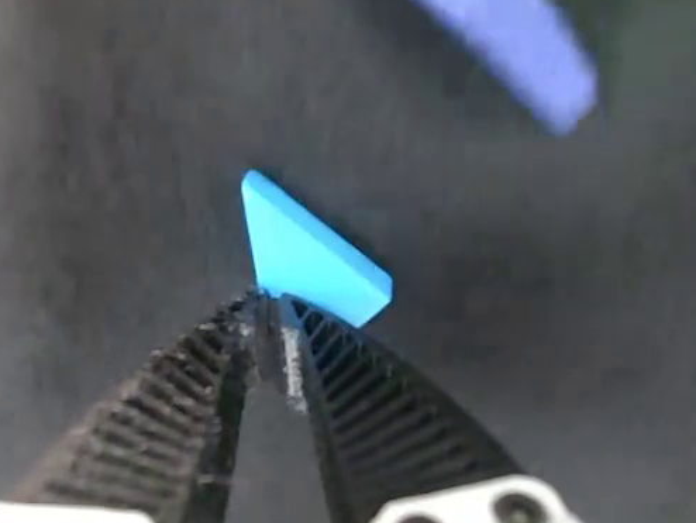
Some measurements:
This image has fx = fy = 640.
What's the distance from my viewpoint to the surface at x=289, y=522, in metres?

0.167

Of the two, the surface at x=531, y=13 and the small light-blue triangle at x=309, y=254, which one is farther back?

small light-blue triangle at x=309, y=254

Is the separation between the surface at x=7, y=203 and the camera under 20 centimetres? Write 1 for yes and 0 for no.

1

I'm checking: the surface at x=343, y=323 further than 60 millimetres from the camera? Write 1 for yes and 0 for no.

1

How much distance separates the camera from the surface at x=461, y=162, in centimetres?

11.2

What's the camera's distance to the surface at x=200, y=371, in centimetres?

10.5

